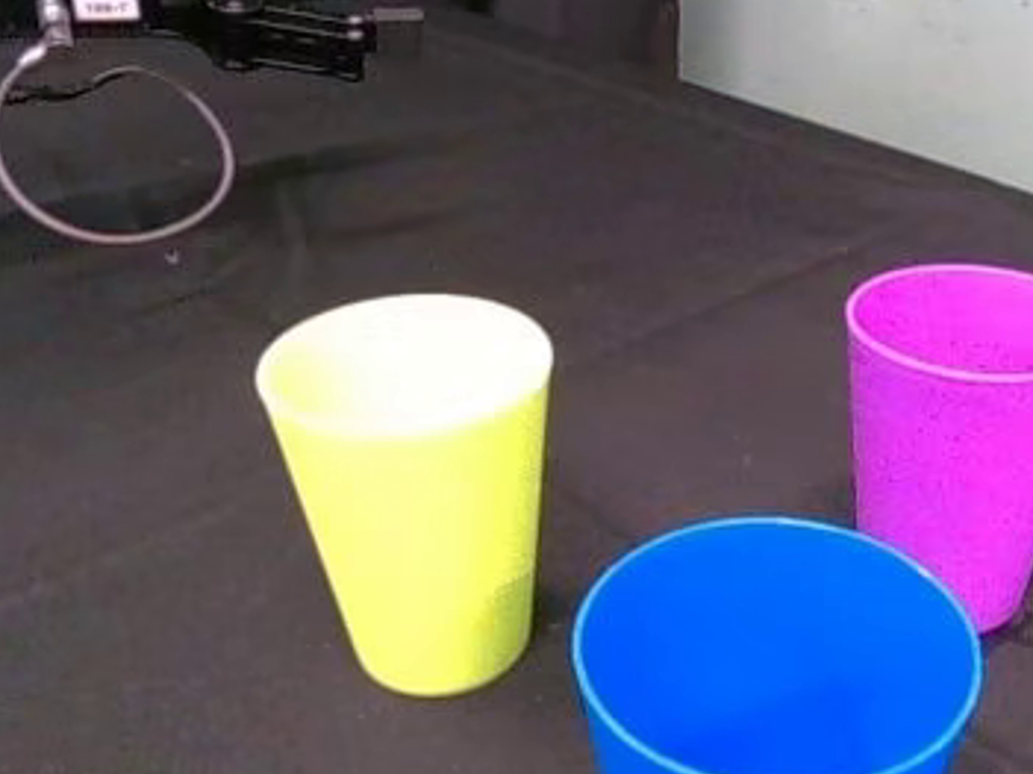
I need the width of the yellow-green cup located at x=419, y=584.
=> 52 millimeters
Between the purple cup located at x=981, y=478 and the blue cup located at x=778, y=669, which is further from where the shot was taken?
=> the purple cup
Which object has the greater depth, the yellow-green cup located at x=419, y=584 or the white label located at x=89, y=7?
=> the white label
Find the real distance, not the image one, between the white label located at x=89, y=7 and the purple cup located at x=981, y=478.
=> 356 millimeters
